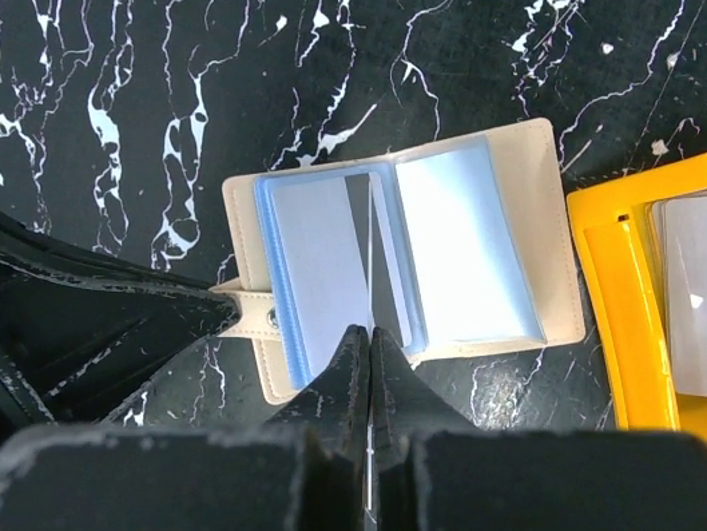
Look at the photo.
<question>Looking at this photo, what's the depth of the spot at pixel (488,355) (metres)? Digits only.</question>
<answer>0.253</answer>
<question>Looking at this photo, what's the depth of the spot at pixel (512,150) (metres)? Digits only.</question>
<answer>0.232</answer>
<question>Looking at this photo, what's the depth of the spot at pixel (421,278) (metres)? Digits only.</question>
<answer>0.239</answer>
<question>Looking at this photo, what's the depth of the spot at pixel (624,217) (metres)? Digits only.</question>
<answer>0.190</answer>
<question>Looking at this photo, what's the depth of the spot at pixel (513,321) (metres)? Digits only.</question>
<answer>0.221</answer>
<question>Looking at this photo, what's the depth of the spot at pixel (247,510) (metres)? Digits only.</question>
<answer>0.032</answer>
